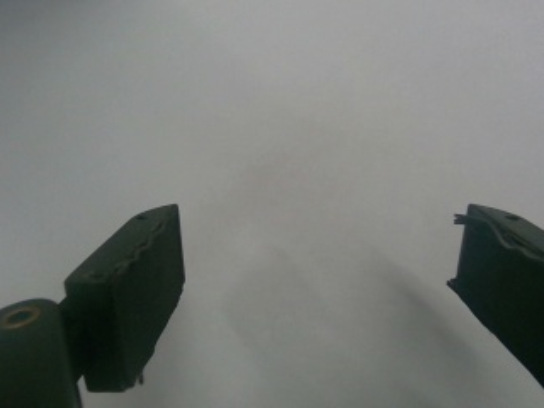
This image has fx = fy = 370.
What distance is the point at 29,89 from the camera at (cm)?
18.5 centimeters
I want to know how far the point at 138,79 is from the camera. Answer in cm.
18.4 centimeters
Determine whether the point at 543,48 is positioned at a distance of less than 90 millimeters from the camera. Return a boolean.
false
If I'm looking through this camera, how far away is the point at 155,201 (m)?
0.143 meters
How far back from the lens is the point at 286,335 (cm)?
11.6 centimeters
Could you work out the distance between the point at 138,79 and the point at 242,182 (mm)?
85 millimeters
